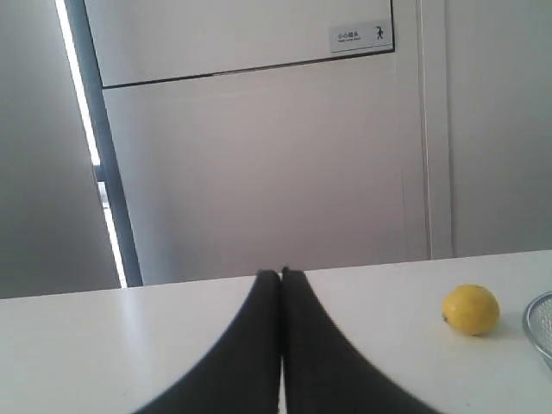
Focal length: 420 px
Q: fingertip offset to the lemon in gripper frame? right by 22.0 cm, then down by 22.9 cm, then forward by 30.7 cm
